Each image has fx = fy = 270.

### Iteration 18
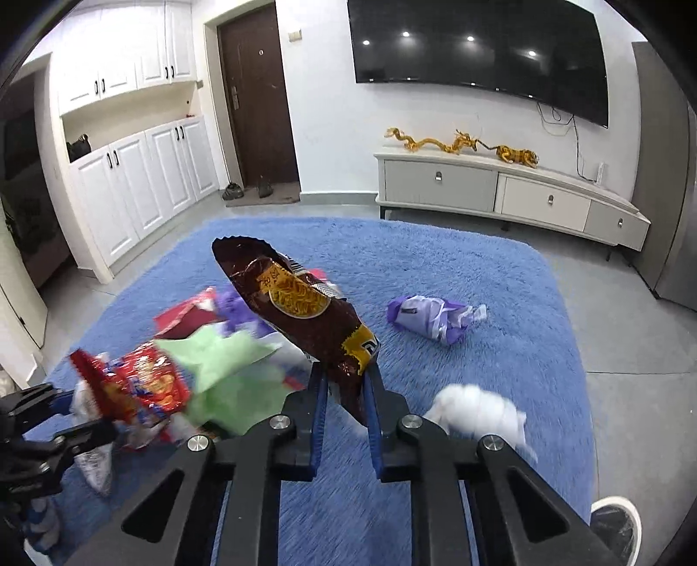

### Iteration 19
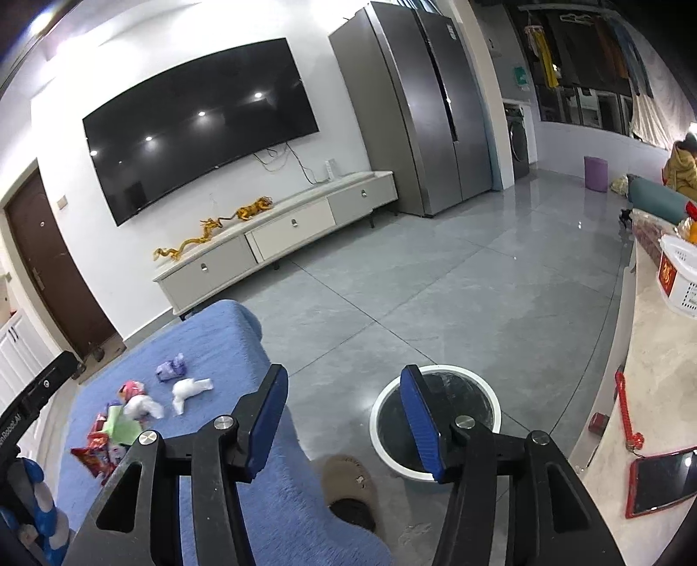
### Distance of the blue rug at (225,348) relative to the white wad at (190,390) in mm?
110

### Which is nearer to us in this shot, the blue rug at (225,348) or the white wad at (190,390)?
white wad

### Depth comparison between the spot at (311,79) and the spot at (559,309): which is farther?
spot at (311,79)

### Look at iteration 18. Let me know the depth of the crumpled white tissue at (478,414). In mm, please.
123

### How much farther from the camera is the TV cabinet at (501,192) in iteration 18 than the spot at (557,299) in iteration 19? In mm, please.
237

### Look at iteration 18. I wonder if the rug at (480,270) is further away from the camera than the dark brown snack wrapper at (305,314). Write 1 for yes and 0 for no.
1

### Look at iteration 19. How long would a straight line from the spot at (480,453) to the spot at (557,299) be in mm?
1190

